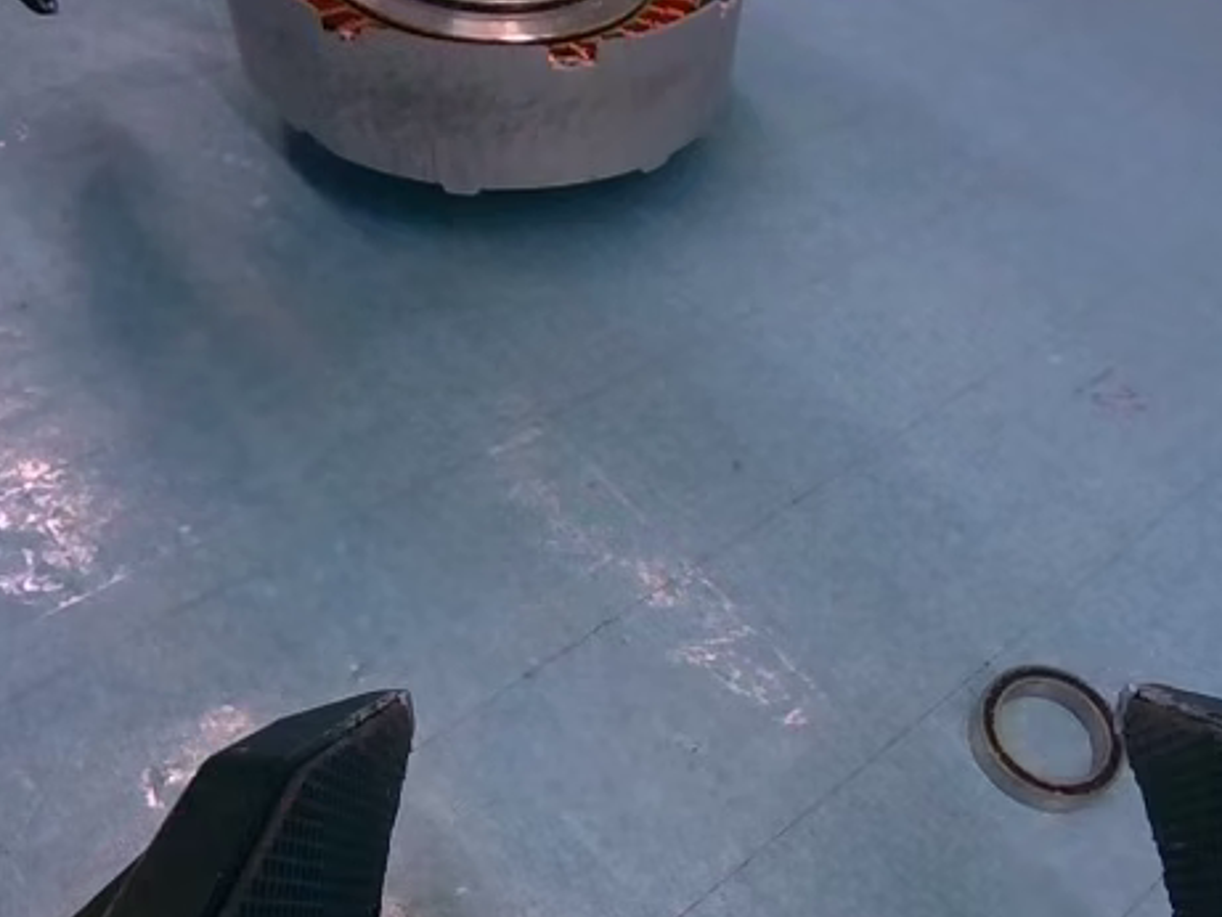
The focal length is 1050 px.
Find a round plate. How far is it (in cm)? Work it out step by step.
Position in the image: (1061, 687)
Opposite edges: (991, 683), (1098, 790)
Size in pixels = sqrt((1098 - 991)^2 + (790 - 683)^2) = 151 px
Real size ≈ 2.0 cm
Depth = focal length * real size / size in pixels = 1050 * 2.0 / 151 = 13.9 cm
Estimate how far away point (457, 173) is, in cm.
19.2
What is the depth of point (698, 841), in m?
0.14
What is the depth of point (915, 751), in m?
0.15
